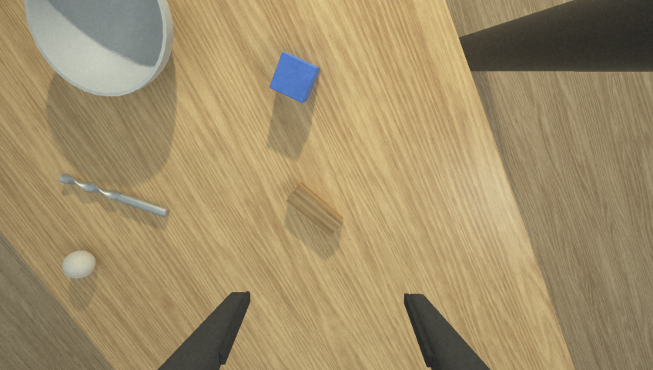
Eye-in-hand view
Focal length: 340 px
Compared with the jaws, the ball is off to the left.
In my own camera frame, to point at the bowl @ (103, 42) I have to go up.
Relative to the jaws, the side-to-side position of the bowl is 22.1 cm to the left.
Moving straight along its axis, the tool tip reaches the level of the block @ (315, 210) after 20.4 cm.
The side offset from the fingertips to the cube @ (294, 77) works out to 3.1 cm to the left.
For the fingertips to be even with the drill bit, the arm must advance 22.9 cm.
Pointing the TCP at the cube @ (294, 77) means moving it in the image up.
